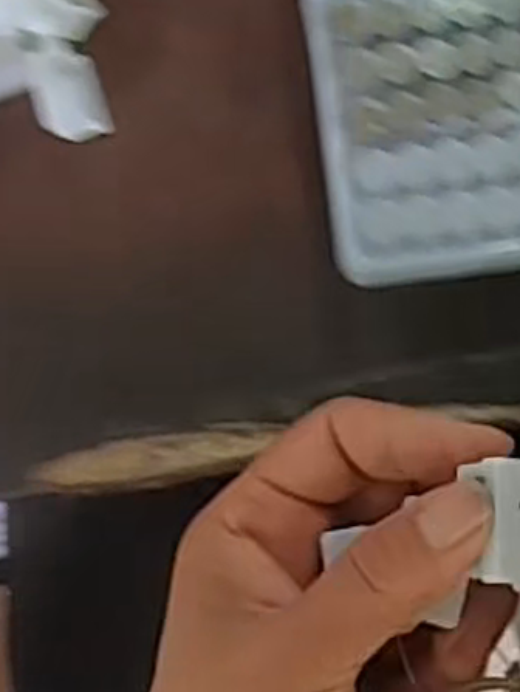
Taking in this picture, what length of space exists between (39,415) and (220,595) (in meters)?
0.112

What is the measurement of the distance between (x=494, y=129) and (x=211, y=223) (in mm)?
92

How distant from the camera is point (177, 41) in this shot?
0.361 meters

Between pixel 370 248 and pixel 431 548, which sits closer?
pixel 431 548

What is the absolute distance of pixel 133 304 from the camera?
0.360 meters

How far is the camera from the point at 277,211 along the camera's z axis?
35.7cm

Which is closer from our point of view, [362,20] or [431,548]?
[431,548]

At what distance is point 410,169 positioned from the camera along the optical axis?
33.3cm

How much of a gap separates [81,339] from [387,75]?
0.406 feet

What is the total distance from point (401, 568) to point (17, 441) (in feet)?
0.515

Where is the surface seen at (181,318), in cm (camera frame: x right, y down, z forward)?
(-2.4, -0.9, 35.9)

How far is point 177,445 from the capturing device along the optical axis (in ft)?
1.121

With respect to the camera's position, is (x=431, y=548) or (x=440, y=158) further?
(x=440, y=158)

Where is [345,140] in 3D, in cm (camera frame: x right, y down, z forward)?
(2.6, -6.1, 33.5)

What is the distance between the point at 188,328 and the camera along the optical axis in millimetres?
359

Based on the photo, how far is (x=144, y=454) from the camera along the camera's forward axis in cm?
34.0

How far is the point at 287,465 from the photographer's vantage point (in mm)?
274

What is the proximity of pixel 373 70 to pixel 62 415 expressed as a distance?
14.1cm

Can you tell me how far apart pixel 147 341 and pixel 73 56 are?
0.090m

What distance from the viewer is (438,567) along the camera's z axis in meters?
0.237

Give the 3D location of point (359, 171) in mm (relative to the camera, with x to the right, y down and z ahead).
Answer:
(30, -52, 335)
